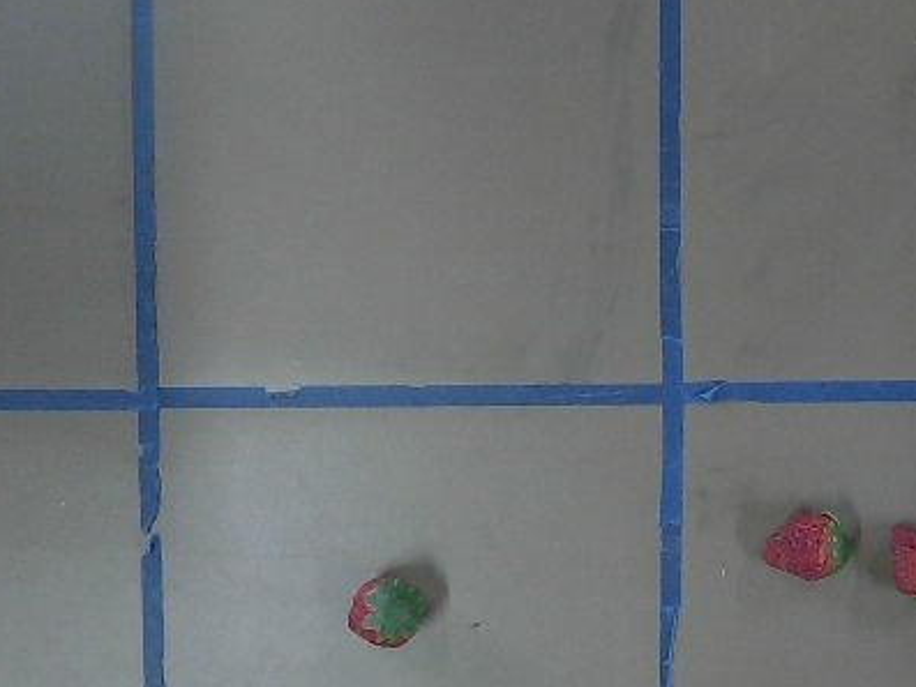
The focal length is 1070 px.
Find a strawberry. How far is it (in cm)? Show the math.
Location: (808, 545)
Edge pixels: (777, 530), (847, 559)
Apparent span = sqrt((847 - 777)^2 + (559 - 530)^2) = 76 px
Real span ≈ 3.4 cm
Distance = focal length * real span / apparent span = 1070 * 3.4 / 76 = 47.9 cm
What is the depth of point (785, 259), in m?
0.50
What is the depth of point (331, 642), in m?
0.50
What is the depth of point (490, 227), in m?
0.49
